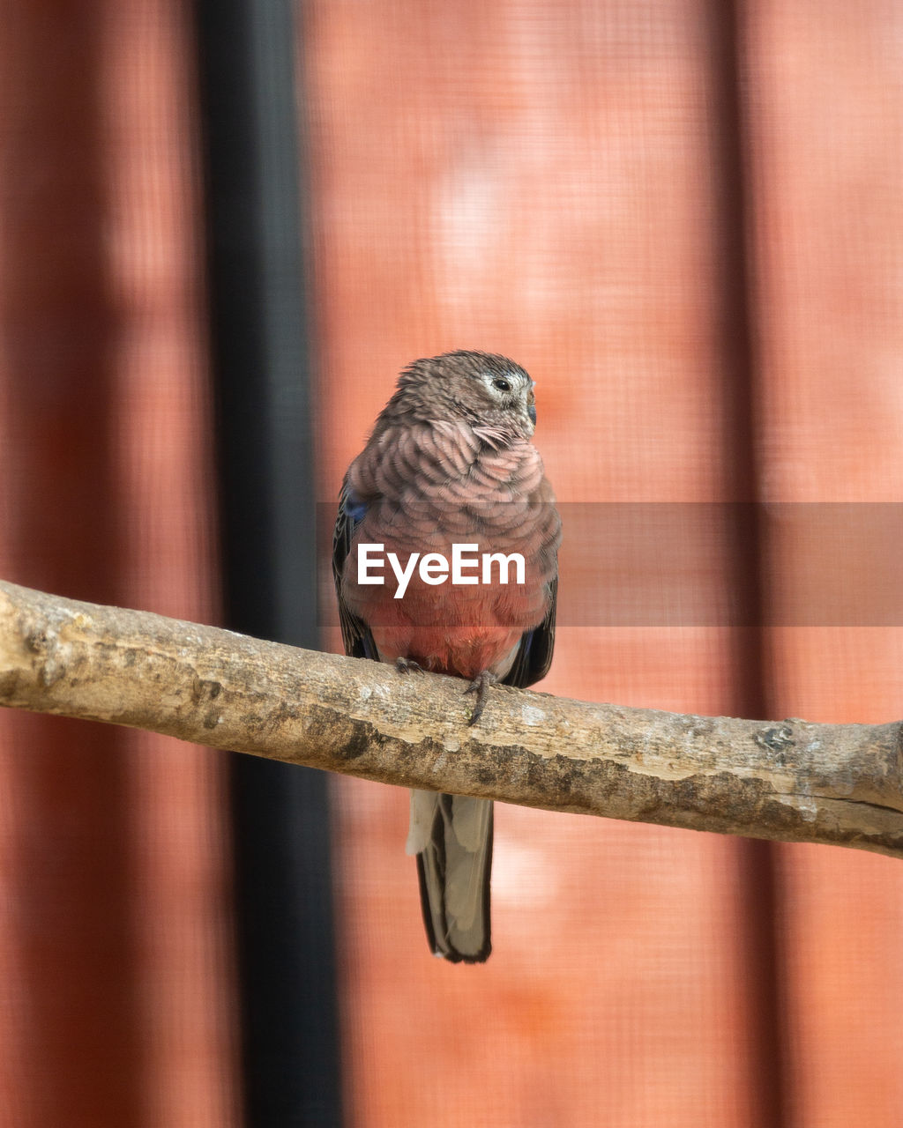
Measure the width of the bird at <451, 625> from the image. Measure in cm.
6.4 centimeters
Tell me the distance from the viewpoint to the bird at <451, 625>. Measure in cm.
34.0 centimeters
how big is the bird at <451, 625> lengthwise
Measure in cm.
18.0 centimeters
